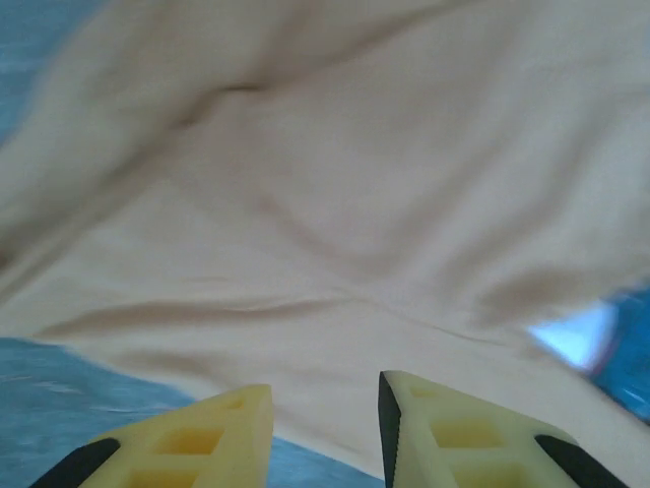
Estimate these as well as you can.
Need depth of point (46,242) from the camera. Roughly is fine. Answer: 14 cm.
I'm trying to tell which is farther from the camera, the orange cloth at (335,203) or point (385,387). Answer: The orange cloth at (335,203).
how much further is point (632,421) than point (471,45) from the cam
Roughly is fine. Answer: 10 cm.
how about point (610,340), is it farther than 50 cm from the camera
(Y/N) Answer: N.
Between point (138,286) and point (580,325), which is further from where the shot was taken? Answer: Point (580,325).
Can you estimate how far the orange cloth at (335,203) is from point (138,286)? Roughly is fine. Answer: 8 cm.
